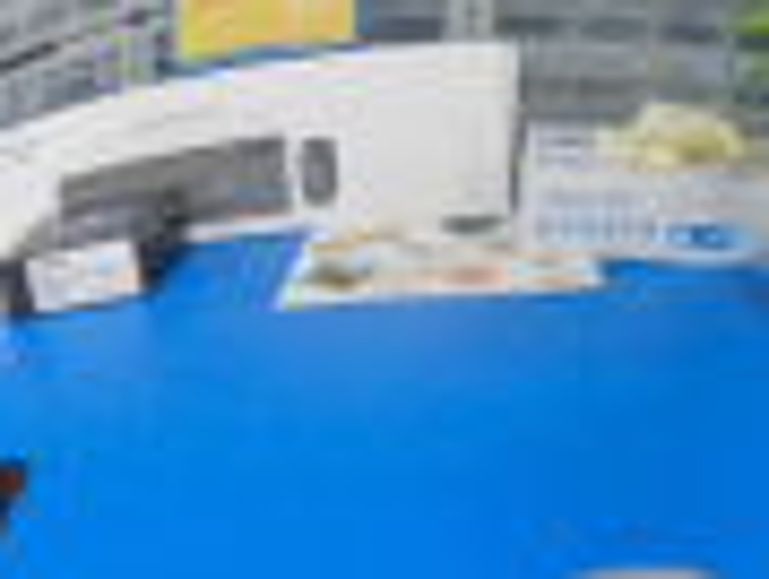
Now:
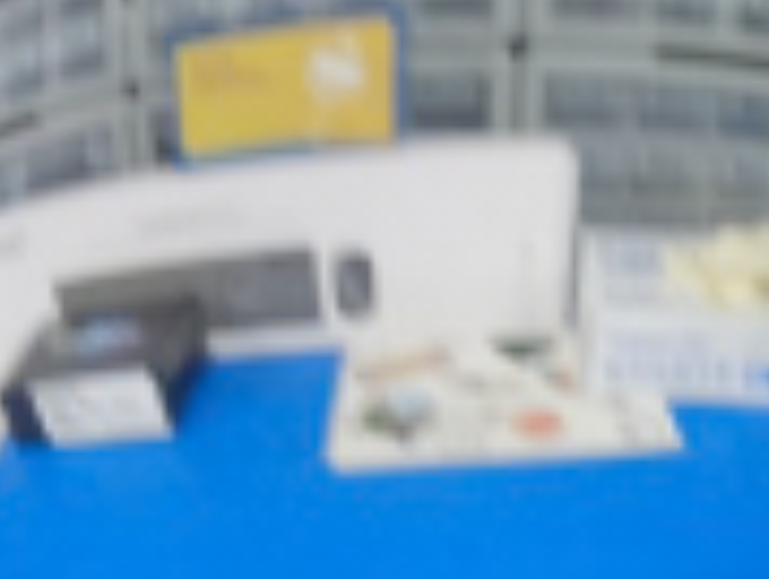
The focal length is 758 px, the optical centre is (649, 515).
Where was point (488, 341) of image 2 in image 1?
[438, 222]
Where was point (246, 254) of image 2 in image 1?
[225, 147]
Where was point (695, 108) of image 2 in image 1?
[634, 15]
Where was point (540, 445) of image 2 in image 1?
[468, 291]
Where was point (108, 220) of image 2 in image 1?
[108, 122]
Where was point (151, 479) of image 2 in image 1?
[123, 335]
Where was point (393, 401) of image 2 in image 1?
[342, 263]
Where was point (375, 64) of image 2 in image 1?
out of view
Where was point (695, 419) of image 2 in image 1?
[623, 273]
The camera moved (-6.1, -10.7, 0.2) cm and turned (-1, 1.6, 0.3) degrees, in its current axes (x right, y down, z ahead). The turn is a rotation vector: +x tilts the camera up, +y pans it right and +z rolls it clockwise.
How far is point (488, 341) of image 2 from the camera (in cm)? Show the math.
In image 1: (438, 222)
Lens distortion: too large to triangulate
Depth ≈ 51.6 cm
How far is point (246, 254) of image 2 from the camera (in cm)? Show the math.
In image 1: (225, 147)
Lens distortion: too large to triangulate
Depth ≈ 43.4 cm
